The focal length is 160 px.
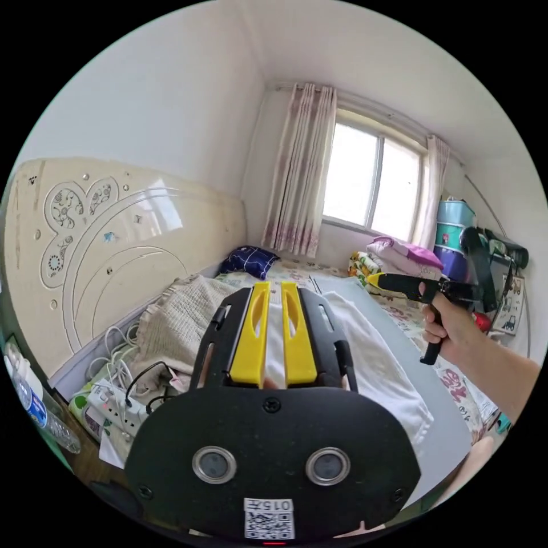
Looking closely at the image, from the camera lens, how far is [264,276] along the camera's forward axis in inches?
55.60

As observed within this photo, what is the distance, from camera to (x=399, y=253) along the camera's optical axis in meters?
1.24

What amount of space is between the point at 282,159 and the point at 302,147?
0.948 ft

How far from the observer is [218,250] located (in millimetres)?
1388

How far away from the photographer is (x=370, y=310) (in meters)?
1.09

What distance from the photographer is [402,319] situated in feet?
3.32

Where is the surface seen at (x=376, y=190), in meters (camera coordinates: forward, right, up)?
(1.839, 1.469, 1.275)

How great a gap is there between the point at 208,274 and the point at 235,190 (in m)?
1.09

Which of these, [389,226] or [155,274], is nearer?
[155,274]

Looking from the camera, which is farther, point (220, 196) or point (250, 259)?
point (250, 259)

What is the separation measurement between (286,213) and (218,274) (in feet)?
3.66

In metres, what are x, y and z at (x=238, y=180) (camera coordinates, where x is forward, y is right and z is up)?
(1.685, -0.443, 1.180)

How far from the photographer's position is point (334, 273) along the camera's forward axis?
1.89m

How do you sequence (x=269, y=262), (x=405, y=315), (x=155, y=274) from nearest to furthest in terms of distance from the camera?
1. (x=155, y=274)
2. (x=405, y=315)
3. (x=269, y=262)

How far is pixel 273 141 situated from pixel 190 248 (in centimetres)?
179.4

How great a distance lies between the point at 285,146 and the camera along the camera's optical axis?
5.226 feet

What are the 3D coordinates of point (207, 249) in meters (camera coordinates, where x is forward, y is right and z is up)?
(1.194, -0.538, 0.237)

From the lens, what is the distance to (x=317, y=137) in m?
1.49

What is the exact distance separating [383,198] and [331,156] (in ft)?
3.22

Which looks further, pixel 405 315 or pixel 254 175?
pixel 254 175

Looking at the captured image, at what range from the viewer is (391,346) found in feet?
2.36

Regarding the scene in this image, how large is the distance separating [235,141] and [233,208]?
0.75 m

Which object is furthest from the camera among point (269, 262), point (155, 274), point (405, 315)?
point (269, 262)
